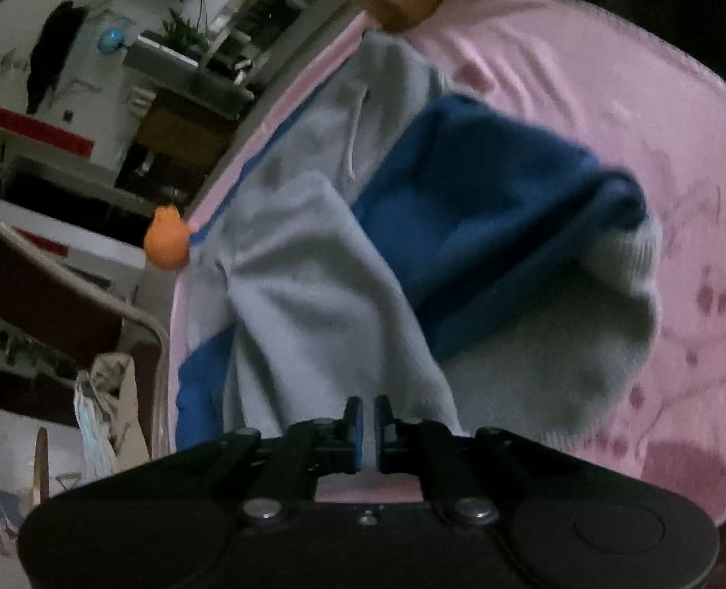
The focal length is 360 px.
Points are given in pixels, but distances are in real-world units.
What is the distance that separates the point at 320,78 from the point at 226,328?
0.337 meters

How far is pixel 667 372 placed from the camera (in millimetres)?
100

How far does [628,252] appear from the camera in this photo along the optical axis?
0.342 ft

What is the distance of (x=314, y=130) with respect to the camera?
1.088 feet

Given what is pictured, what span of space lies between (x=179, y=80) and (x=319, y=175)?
219.5cm

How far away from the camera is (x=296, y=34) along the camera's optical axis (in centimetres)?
172.4

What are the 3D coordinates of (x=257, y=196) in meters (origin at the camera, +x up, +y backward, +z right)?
(0.111, -0.380, -0.118)

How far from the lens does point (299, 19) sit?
1647mm

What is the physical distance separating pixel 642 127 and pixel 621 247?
96 millimetres

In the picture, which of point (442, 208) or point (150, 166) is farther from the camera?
point (150, 166)

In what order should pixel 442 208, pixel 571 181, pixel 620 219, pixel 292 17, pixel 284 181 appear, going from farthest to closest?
pixel 292 17 > pixel 284 181 > pixel 442 208 > pixel 571 181 > pixel 620 219

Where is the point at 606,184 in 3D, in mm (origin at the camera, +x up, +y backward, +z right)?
(45, -111, 94)

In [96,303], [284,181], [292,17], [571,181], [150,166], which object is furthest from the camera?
[150,166]

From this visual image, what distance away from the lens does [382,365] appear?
16.7cm

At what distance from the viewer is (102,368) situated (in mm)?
495

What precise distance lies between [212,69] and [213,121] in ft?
1.224

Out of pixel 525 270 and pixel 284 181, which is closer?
pixel 525 270

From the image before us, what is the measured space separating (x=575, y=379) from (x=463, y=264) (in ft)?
0.237

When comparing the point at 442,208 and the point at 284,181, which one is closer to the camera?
the point at 442,208

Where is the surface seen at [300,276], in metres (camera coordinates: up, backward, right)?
(0.011, -0.220, -0.039)

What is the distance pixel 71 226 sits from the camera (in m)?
2.839

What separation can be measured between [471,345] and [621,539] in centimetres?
12.8

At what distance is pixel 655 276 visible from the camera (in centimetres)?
11.6
